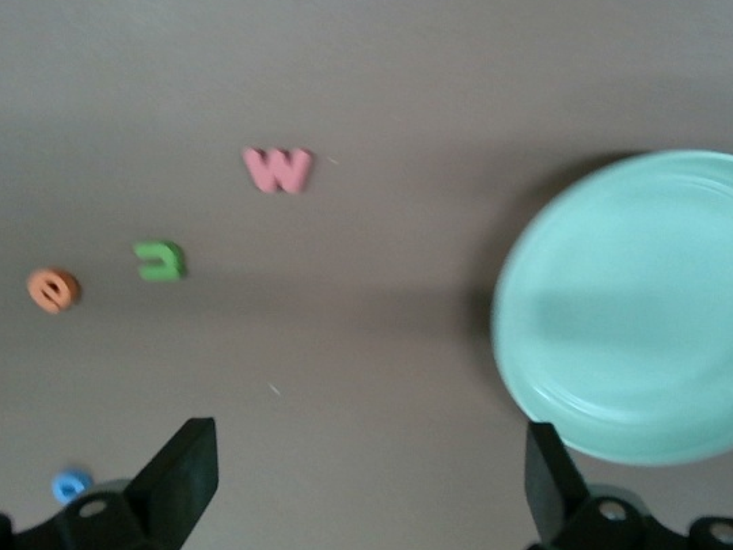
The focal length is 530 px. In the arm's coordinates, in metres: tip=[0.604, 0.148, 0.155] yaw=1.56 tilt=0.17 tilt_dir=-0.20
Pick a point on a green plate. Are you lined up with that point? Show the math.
Green plate: at (668, 321)
Going straight down, the gripper lands at: (398, 266)
Gap right in the image ≈ 0.166 m
Gap up in the image ≈ -0.033 m
Image right, in the arm's axes = (cos(yaw), sin(yaw)) = (cos(1.56), sin(1.56)) = (0.011, 1.000)
Image up, in the arm's axes = (-sin(yaw), cos(yaw)) = (-1.000, 0.011)
Move = gap right · image right + gap up · image up = 0.166 · (0.011, 1.000) + (-0.033) · (-1.000, 0.011) = (0.035, 0.166) m
Target = tip + move = (0.604, 0.148) + (0.035, 0.166) = (0.639, 0.314) m
Length of the move = √(0.035² + 0.166²) = 0.170 m
Lined up (within 0.02 m)? 0.170 ≥ 0.02, so no
